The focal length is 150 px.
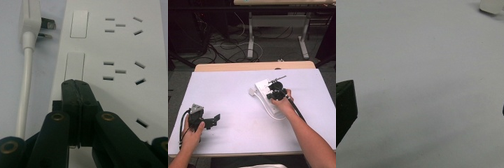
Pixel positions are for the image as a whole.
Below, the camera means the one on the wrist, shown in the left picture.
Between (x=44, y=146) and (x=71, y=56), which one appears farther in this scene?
(x=71, y=56)

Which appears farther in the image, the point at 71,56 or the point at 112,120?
the point at 71,56

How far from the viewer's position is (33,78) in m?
0.14

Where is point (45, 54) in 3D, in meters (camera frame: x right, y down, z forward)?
(-0.040, -0.031, 0.154)

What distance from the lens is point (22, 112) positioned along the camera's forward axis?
0.11 m

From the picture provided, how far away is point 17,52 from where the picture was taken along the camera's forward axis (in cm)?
15.5

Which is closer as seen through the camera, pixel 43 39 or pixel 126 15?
pixel 126 15

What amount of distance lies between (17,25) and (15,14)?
18 mm

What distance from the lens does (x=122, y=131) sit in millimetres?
65

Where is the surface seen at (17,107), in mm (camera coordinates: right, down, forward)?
(-62, 22, 135)

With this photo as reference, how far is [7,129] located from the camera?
0.13 metres

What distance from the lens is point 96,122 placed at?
0.07 meters

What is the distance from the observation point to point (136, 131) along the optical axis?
10.7 centimetres

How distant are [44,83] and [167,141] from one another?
10.8 cm

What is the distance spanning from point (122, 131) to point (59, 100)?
0.04 m

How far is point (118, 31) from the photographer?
13.3cm

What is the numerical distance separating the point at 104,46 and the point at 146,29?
1.51 inches

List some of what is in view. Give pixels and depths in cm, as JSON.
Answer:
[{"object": "rocker switch", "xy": [74, 66], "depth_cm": 12.2}, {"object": "flat plug", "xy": [31, 19], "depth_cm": 12.7}, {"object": "white power strip", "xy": [119, 66], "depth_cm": 12.3}]
